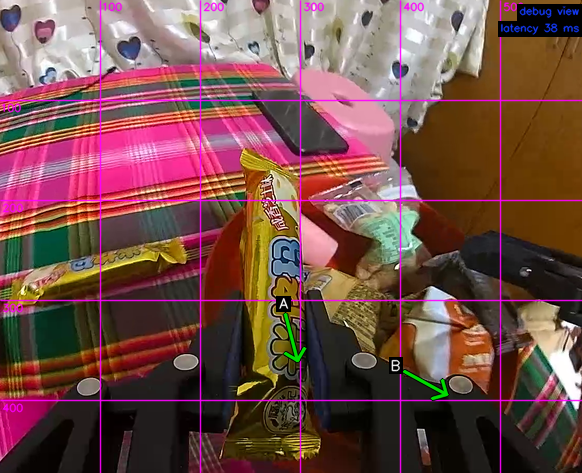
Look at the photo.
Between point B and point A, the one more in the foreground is point B.
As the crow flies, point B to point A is 49 mm.
